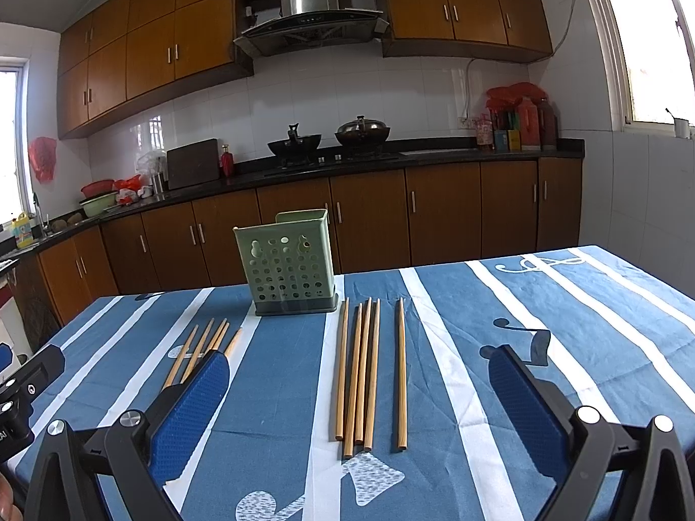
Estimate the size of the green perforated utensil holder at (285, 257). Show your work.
Physical size ≈ 15.5 cm
Opposite edges: (279, 213), (292, 313)
Size in the image = √((292 − 279)² + (313 − 213)²) = 101 px
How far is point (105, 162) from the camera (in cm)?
186.9
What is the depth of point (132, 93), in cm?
140.2
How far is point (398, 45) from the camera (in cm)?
155.4
